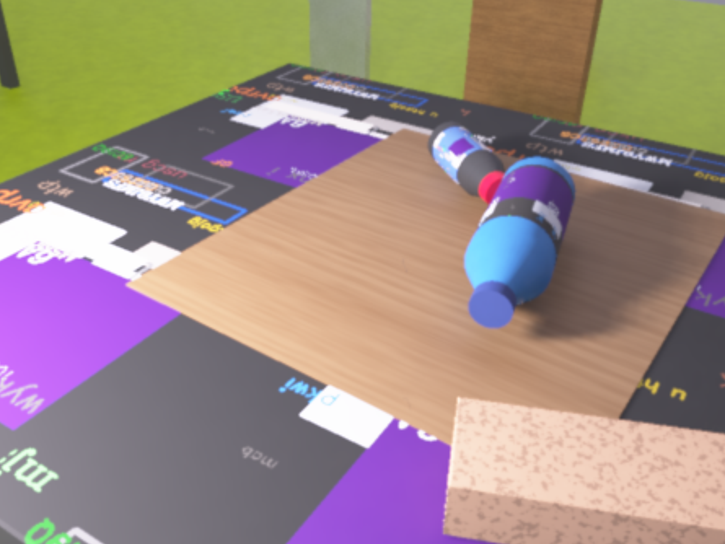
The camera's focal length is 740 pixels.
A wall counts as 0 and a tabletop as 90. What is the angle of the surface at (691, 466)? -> 90°
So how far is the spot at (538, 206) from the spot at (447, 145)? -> 18.5 cm
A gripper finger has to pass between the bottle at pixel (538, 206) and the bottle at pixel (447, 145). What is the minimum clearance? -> 0.5 cm
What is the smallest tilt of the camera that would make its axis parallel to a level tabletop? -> 33°
